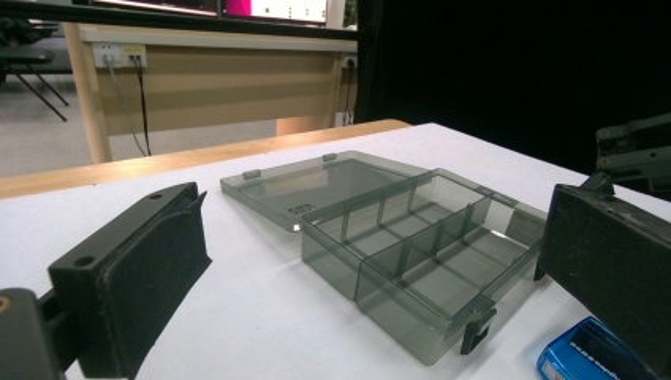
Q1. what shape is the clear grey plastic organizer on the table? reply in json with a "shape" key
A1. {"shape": "rectangular"}

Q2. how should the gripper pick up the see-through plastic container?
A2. gently, by the side walls of its base

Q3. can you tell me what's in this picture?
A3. an open, see-through grey plastic box with compartments sits on a white tabletop between two black gripper fingers, with a blue object at the lower right and a desk in the background.

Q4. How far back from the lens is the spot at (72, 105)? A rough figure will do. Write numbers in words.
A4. Two hundred seventy-four centimetres.

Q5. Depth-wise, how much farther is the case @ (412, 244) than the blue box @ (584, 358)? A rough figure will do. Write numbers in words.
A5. Seven centimetres.

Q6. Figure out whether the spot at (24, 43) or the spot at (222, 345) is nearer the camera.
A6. The spot at (222, 345).

